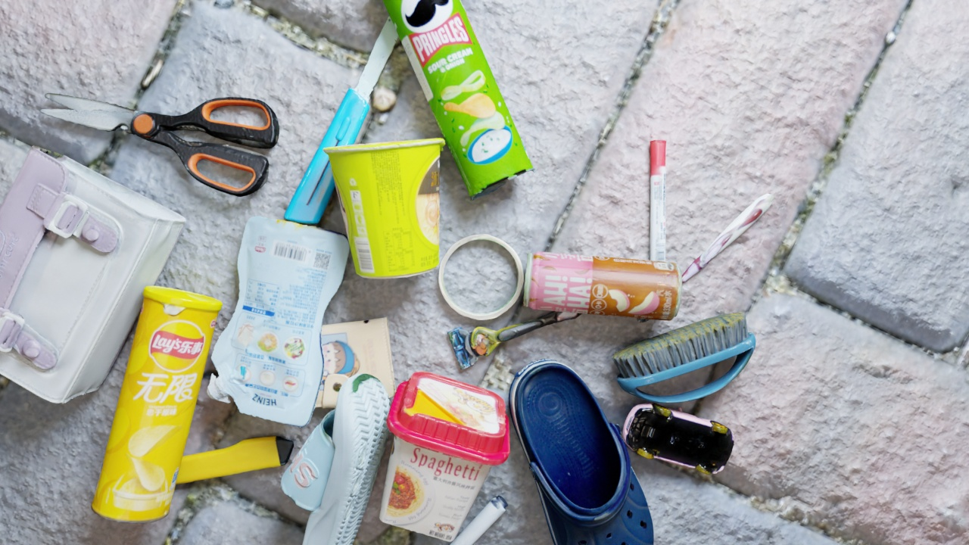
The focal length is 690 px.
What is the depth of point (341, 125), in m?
0.677
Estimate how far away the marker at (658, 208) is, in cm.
70.3
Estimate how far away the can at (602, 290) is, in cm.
67.7
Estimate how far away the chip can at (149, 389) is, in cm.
66.3
